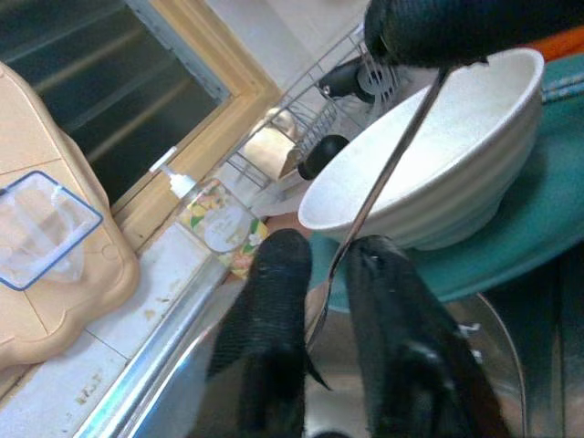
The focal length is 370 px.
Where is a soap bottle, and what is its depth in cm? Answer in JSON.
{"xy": [212, 213], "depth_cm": 46.5}
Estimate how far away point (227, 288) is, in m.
0.489
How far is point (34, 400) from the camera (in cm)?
41.6
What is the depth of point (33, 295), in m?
0.428
